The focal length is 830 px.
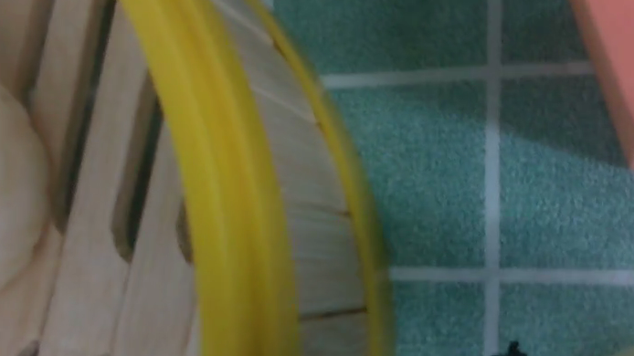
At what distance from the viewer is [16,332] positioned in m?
0.157

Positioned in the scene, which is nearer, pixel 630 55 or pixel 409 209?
pixel 630 55

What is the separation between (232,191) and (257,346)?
20 millimetres

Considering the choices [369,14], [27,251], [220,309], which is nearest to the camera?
[220,309]

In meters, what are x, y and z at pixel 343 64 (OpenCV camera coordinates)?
(0.006, -0.026, 0.192)

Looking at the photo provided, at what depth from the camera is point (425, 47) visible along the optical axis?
0.184 m

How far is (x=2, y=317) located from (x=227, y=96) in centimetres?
7.8

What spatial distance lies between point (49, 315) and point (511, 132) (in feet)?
0.326

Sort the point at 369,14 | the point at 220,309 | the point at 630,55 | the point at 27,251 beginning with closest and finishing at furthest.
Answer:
the point at 220,309 < the point at 630,55 < the point at 27,251 < the point at 369,14

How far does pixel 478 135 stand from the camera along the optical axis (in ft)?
0.582

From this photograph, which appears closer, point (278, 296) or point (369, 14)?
point (278, 296)

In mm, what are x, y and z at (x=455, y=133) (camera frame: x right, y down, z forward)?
(30, -10, 179)

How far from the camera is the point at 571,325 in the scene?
6.54 inches

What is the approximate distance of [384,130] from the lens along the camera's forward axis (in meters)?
0.185

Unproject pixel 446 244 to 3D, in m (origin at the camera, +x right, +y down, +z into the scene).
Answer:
(0.028, 0.014, 0.176)

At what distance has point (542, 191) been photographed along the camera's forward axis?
172 millimetres

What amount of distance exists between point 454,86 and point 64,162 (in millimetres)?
82

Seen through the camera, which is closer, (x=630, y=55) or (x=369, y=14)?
(x=630, y=55)

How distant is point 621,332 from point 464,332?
0.032m

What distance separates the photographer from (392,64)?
187 millimetres

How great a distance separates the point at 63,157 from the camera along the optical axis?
16.4 centimetres

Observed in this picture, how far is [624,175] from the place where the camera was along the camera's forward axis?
16.6 centimetres

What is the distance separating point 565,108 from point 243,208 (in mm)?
92
